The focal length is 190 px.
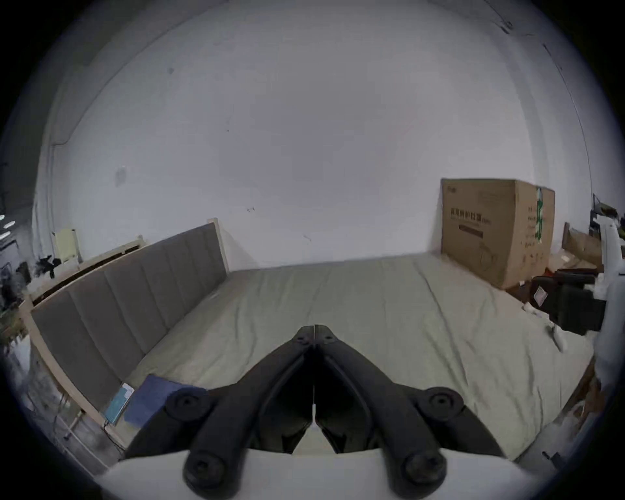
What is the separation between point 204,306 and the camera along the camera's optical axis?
76.8 centimetres

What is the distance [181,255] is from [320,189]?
2.709ft

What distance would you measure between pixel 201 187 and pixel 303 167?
69.9 cm

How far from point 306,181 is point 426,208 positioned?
30.63 inches

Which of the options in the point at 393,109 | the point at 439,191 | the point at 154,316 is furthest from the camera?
the point at 439,191

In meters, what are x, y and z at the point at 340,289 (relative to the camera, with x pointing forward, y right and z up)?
(0.815, 0.121, -0.172)

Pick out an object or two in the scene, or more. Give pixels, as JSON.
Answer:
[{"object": "shirt", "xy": [152, 399]}]

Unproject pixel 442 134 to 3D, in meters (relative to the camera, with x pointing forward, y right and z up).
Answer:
(0.856, 0.845, 0.759)

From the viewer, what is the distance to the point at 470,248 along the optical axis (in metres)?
0.781

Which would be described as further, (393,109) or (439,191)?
(439,191)

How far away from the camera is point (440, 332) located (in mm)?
451

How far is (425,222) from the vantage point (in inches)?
41.70

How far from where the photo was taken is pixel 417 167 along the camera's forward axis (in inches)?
37.65

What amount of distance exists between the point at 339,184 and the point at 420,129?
65.9 cm

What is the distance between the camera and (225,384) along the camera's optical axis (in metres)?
0.370

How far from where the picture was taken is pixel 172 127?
90.4 cm

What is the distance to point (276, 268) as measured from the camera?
115.3 cm

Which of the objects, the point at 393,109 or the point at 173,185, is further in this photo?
the point at 173,185
